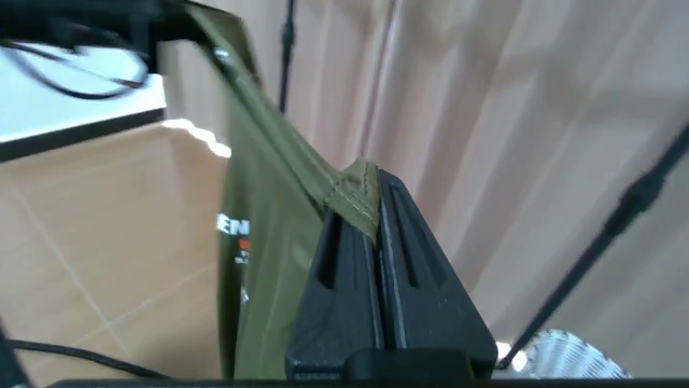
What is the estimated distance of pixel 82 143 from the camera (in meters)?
1.62

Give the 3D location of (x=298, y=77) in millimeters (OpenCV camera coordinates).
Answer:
(-140, -375, 1107)

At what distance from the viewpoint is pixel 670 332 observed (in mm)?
816

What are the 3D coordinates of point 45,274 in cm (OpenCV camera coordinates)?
(-95.5, 25.6, 109.9)

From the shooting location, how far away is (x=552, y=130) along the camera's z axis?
0.74 meters

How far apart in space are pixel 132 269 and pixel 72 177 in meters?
0.63

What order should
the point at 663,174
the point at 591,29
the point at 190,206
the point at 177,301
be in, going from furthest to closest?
1. the point at 190,206
2. the point at 177,301
3. the point at 591,29
4. the point at 663,174

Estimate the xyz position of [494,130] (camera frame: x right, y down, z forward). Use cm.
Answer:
(36.0, -15.1, 81.9)

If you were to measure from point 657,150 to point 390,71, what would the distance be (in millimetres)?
576

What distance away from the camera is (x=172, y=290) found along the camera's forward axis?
42.89 inches

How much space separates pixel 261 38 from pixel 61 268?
3.229 feet

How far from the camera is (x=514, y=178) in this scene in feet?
2.75

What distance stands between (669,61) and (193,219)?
1.38m

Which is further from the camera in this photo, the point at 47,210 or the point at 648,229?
the point at 47,210

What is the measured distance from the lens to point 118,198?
136.9cm

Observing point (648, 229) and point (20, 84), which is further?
point (20, 84)

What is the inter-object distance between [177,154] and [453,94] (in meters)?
1.30

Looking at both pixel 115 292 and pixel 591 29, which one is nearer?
pixel 591 29

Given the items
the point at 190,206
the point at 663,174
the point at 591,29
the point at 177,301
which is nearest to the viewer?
the point at 663,174

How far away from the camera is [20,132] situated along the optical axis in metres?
1.51

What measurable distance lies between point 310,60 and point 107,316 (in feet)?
3.16

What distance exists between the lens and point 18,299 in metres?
1.03

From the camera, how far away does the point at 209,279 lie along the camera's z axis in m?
1.13
